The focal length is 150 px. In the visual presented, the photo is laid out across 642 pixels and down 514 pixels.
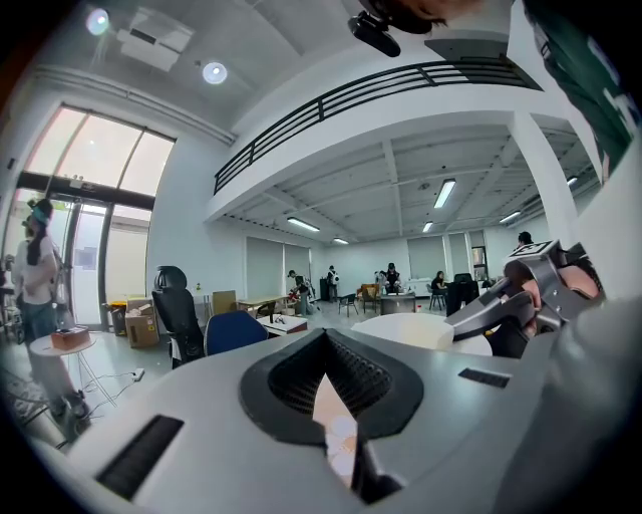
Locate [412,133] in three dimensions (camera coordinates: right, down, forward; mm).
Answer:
(870, -1187, 1088)

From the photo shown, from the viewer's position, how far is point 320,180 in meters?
2.301

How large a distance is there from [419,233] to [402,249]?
0.992 metres

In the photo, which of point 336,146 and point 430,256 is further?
point 430,256

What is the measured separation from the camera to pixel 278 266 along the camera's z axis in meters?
4.764

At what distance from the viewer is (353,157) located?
5.898 feet

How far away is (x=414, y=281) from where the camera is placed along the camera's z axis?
5.041 m

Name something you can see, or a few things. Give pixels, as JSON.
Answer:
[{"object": "plate", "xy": [417, 329]}]

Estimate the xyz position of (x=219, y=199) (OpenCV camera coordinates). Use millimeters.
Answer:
(-1973, -1087, 2468)

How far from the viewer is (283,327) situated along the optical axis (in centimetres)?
156.7

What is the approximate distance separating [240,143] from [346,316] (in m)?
5.266

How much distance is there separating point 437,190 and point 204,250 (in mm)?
5040

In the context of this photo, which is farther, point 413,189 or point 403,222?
point 403,222

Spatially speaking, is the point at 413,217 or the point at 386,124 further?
the point at 413,217

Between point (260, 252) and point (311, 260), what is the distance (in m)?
2.339

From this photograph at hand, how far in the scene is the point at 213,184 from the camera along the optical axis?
2.956 meters

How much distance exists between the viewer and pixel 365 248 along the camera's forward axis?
17.841 ft

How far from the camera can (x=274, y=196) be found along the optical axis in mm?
2340
